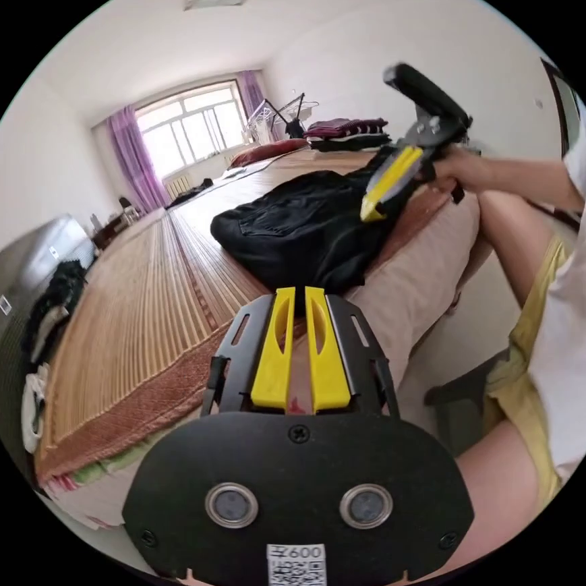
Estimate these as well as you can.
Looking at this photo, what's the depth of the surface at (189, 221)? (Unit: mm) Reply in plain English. From the viewpoint of this photo, the surface at (189, 221) is 915 mm away.
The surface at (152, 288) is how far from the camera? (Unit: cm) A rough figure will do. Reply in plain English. From where the picture was taken, the surface at (152, 288) is about 49 cm away.
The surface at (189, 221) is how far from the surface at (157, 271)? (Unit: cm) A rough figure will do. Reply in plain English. The direct distance between the surface at (157, 271) and the surface at (189, 221) works out to 47 cm.
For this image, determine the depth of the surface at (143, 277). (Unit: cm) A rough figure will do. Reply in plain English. The distance from the camera to the surface at (143, 277) is 58 cm.
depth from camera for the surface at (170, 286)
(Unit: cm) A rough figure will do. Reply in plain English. The camera sees the surface at (170, 286) at a depth of 47 cm.
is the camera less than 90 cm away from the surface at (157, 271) Yes.
